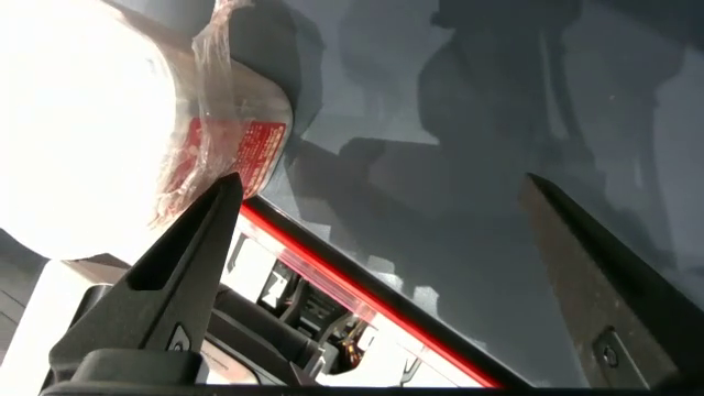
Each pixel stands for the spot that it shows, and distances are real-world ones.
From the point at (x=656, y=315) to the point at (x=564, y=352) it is 3 inches.
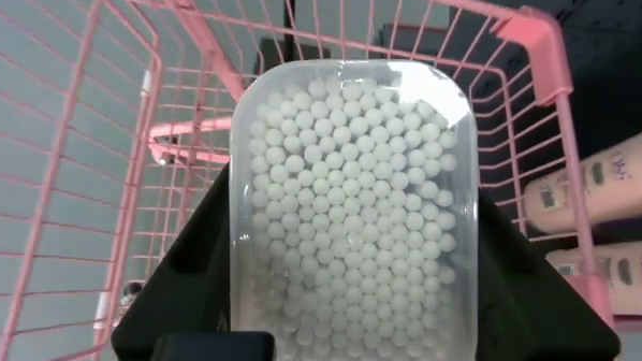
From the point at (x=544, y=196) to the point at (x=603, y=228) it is 3 inches.
